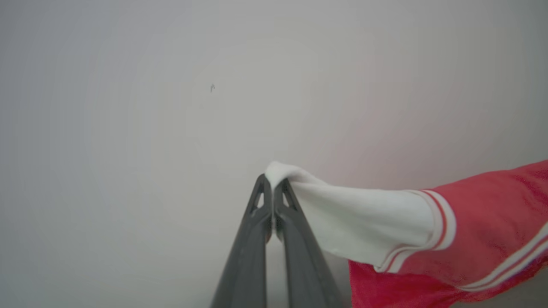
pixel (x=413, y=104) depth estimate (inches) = 9.9
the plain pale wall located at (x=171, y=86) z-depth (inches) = 11.9
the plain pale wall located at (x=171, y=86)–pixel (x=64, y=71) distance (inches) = 6.0
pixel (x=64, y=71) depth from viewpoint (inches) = 11.2
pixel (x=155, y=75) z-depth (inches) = 11.8
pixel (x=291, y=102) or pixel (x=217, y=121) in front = pixel (x=291, y=102)
